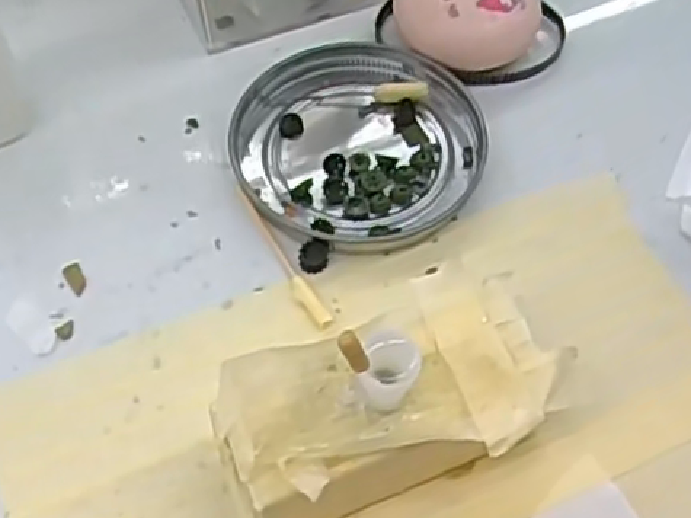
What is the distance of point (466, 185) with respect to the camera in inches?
11.32

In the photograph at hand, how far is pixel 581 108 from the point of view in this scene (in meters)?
0.311

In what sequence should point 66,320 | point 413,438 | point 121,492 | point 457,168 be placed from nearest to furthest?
point 413,438 → point 121,492 → point 66,320 → point 457,168

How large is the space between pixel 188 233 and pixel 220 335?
0.037 m

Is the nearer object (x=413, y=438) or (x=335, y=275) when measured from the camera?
(x=413, y=438)

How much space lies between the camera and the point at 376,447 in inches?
8.22

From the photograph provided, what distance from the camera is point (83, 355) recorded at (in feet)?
0.847

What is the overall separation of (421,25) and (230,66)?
67mm

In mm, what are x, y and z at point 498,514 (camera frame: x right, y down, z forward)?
(39, 65, 233)

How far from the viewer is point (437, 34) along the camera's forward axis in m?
0.304

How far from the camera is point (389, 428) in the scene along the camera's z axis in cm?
21.2

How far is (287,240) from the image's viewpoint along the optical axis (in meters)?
0.276

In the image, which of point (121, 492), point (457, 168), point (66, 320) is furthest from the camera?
point (457, 168)

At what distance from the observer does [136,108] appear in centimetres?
30.8

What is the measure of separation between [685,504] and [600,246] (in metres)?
0.080

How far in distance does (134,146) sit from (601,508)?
181 millimetres

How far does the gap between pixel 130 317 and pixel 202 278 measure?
24mm

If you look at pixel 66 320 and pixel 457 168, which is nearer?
pixel 66 320

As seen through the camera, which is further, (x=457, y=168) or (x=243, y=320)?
(x=457, y=168)

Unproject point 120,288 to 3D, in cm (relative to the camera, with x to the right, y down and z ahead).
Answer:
(-6.7, 0.9, 27.0)

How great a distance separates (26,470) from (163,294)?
6.1 centimetres

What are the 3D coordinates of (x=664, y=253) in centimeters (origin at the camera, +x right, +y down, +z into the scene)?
(9.7, -0.2, 27.7)

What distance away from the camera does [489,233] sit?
0.918 feet
